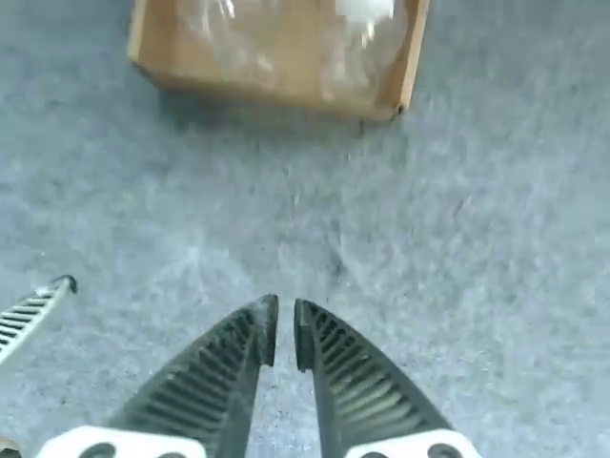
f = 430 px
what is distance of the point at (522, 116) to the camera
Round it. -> 11 inches
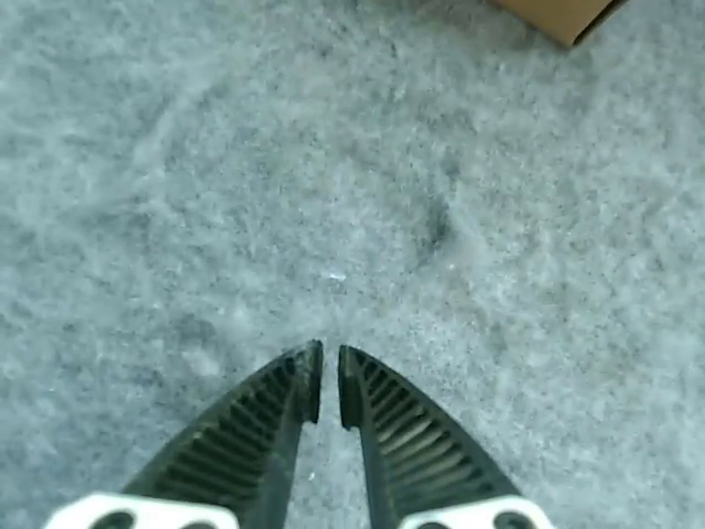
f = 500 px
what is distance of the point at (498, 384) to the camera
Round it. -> 6 inches
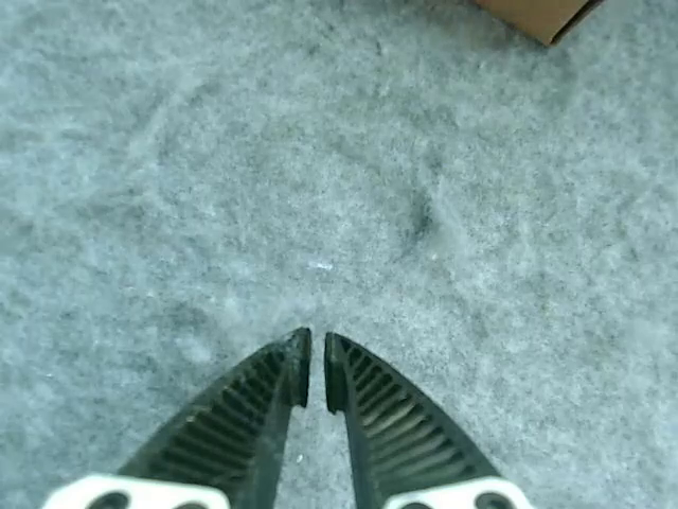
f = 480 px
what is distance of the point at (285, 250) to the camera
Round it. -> 6 inches
